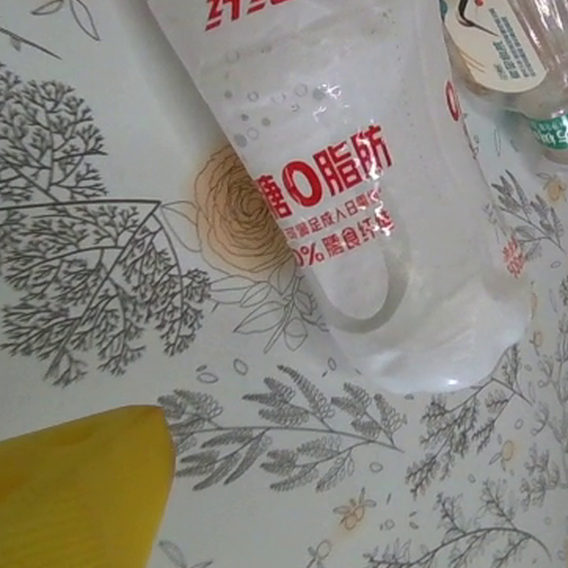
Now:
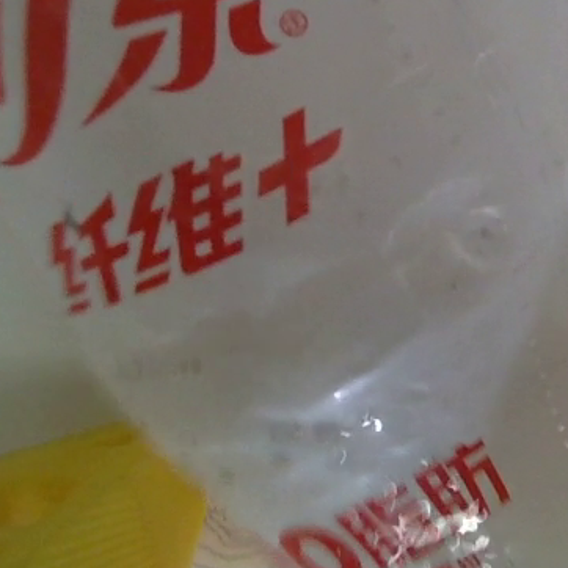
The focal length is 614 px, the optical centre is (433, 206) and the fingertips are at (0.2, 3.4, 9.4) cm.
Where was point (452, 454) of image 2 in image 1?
[367, 129]
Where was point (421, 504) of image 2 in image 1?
[352, 154]
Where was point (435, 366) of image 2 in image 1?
[364, 71]
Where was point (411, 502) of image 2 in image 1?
[348, 152]
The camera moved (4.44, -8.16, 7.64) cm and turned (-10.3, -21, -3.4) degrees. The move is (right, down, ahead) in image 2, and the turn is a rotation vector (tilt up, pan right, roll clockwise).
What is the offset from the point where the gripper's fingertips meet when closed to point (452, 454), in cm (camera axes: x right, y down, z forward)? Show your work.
Same point in image 1: (367, 129)
Lens distortion: small
With the camera's turn undone = (367, 129) rotated by (10.3, 21, 3.4) degrees = (607, 10)
Disparity in y = 10 − 454 = -444 px
Pixels from centre = 10 − 206 = -196 px
Depth = (focal length × move down − pixels from centre × move ahead) / disparity = (614 × (-8.16) − (-196) × 7.64) / (-444) = (-5010.24 − (-1497.44)) / (-444) = -3512.8 / (-444) = 7.9 cm
Right of the camera = (x − centre x) × depth / focal length = (452 − 433) × 7.9 / 614 = 0.2 cm
Down from the camera = (y − centre y) × depth / focal length = (454 − 206) × 7.9 / 614 = 3.2 cm
Offset = (right, down, depth) − fingertips = (0.2, 3.2, 7.9) − (0.2, 3.4, 9.4) = (0.0, -0.2, -1.5) cm
If I closed now, would that point be between the fingertips? yes
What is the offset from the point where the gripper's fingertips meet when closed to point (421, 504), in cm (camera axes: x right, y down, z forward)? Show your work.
Same point in image 1: (352, 154)
Lens distortion: small
With the camera's turn undone = (352, 154) rotated by (10.3, 21, 3.4) degrees = (589, 38)
Disparity in y = 38 − 504 = -466 px
Pixels from centre = 38 − 206 = -168 px
Depth = (focal length × move down − pixels from centre × move ahead) / disparity = (614 × (-8.16) − (-168) × 7.64) / (-466) = (-5010.24 − (-1283.52)) / (-466) = -3726.72 / (-466) = 8.0 cm
Right of the camera = (x − centre x) × depth / focal length = (421 − 433) × 8.0 / 614 = -0.2 cm
Down from the camera = (y − centre y) × depth / focal length = (504 − 206) × 8.0 / 614 = 3.9 cm
Offset = (right, down, depth) − fingertips = (-0.2, 3.9, 8.0) − (0.2, 3.4, 9.4) = (-0.4, 0.5, -1.4) cm
If I closed now, would that point be between the fingertips? yes
